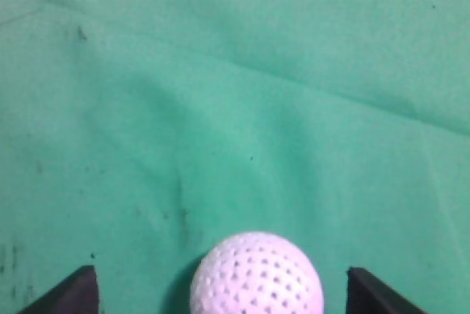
Tell me how far into the scene the ball sits, measured from the camera.
Around 10.6 cm

Please report the left/right offset of the ball from the gripper.
1.0 cm right

